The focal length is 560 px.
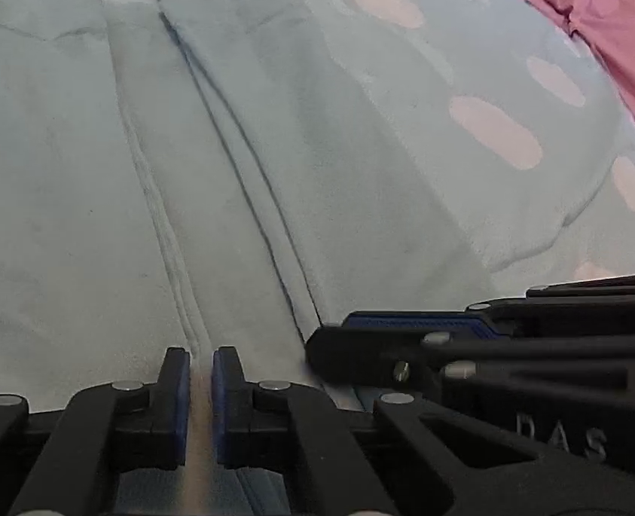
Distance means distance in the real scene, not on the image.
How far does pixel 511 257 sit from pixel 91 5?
0.244 m

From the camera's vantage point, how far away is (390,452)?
0.089 meters

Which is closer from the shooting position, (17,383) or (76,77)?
(17,383)

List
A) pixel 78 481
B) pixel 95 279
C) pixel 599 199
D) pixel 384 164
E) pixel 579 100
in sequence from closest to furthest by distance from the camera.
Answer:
1. pixel 78 481
2. pixel 95 279
3. pixel 384 164
4. pixel 599 199
5. pixel 579 100

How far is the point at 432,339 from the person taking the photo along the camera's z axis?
0.148 meters

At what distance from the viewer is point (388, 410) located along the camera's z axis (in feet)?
0.311

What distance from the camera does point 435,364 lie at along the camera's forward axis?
140mm

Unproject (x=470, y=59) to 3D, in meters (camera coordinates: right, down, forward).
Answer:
(0.127, -0.153, 0.417)

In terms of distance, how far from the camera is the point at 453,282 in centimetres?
22.7

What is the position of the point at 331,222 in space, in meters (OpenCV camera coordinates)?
(0.005, -0.014, 0.219)

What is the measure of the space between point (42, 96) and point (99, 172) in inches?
1.67

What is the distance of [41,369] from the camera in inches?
5.21

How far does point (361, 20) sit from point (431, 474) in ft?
1.184

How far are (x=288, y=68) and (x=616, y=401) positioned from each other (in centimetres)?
22.8

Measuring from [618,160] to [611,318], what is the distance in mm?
346

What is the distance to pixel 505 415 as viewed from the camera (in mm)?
112

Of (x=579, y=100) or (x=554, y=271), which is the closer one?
(x=554, y=271)

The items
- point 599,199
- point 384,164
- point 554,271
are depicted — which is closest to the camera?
point 384,164

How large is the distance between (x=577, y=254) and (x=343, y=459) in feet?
0.908

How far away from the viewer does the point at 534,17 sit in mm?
599

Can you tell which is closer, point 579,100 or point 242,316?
point 242,316

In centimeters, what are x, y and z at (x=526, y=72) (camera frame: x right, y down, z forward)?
(19.1, -15.8, 45.5)

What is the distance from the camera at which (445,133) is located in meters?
0.322
